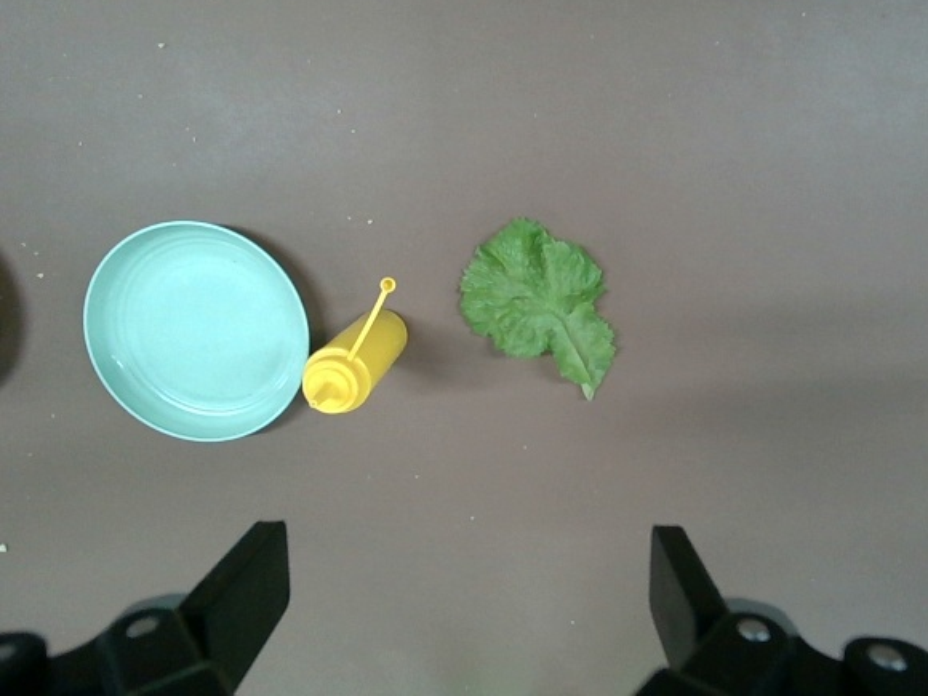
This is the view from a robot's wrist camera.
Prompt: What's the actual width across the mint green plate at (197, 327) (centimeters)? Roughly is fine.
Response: About 20 centimeters.

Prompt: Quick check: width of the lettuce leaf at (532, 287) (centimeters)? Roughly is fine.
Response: Just about 14 centimeters.

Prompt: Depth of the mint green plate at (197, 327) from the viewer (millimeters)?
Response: I'd say 556 millimeters.

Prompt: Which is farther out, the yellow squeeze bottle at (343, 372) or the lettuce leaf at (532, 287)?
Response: The lettuce leaf sits farther back.

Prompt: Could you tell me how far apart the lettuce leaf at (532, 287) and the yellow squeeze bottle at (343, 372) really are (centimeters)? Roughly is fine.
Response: Best guess: 19 centimeters.

